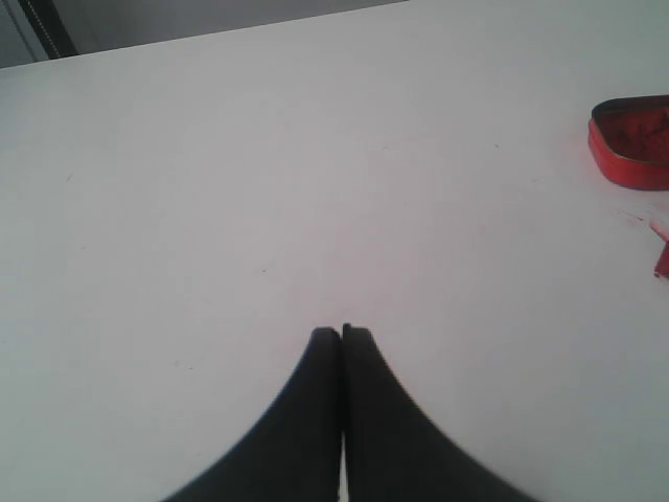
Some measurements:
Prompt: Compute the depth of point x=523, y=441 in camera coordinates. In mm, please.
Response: Approximately 245 millimeters.

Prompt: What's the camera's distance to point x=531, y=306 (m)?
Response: Approximately 0.307 meters.

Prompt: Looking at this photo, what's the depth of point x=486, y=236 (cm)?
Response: Approximately 36.0 centimeters.

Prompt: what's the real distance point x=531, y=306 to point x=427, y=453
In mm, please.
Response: Approximately 262 millimeters.

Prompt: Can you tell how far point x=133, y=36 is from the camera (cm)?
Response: Approximately 104.6 centimeters.

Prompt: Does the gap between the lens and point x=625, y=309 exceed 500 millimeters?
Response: Nope.

